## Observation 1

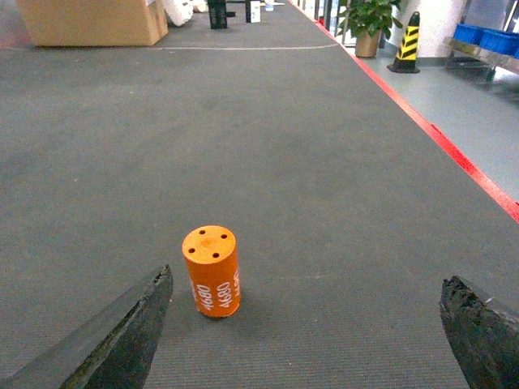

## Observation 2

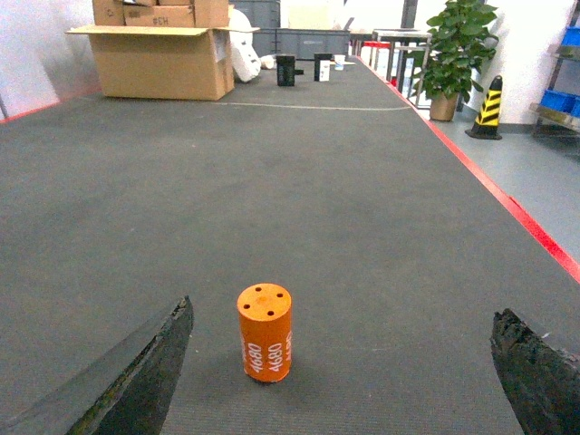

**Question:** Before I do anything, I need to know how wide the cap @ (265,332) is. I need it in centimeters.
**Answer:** About 4.4 centimetres.

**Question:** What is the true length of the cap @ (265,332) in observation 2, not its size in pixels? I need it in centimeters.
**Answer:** About 9.0 centimetres.

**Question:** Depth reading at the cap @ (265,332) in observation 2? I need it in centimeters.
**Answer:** About 29.0 centimetres.

